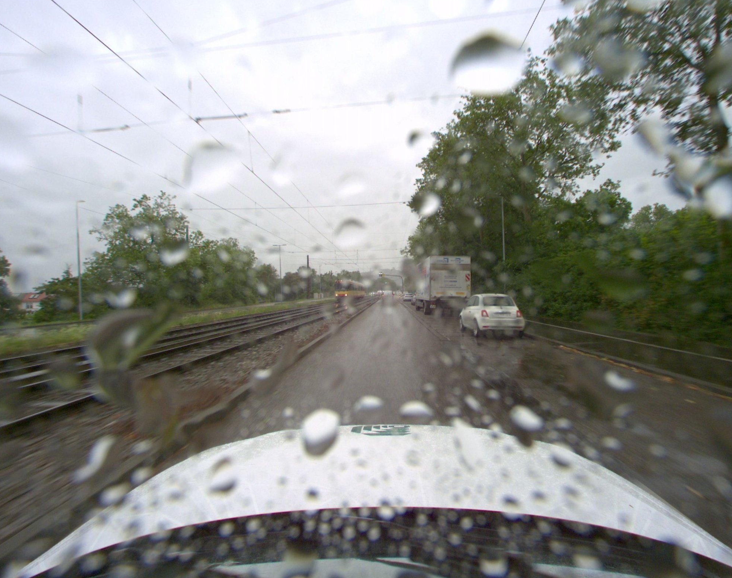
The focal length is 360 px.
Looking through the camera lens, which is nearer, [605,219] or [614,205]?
[614,205]

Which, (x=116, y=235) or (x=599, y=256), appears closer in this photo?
(x=599, y=256)

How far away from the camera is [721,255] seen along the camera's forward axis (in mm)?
9695

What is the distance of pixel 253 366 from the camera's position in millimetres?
6834

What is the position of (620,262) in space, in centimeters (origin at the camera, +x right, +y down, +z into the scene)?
(1048, -105, 1448)

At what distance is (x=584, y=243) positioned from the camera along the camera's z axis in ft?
71.0

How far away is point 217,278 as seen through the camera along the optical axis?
69.9m

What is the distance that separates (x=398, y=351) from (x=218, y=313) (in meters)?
16.1

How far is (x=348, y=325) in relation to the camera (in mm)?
16687

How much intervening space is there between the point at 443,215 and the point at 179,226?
3193cm

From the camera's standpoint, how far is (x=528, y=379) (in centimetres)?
1073

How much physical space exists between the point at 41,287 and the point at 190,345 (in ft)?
103

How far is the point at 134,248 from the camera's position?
137ft

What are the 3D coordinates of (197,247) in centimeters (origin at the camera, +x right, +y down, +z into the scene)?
(-2513, -618, 5466)

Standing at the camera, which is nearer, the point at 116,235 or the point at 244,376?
the point at 244,376

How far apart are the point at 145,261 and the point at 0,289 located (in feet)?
39.1

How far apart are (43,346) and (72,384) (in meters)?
6.03

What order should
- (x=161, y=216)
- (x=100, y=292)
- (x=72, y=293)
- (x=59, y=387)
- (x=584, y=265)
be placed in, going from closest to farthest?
(x=59, y=387)
(x=584, y=265)
(x=72, y=293)
(x=100, y=292)
(x=161, y=216)

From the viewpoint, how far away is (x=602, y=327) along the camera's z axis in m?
13.1

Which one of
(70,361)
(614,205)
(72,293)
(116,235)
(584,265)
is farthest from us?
(116,235)

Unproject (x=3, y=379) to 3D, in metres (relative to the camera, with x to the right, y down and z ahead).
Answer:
(-5.79, 1.43, 5.91)

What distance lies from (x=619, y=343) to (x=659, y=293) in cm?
285

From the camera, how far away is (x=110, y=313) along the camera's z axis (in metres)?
34.1
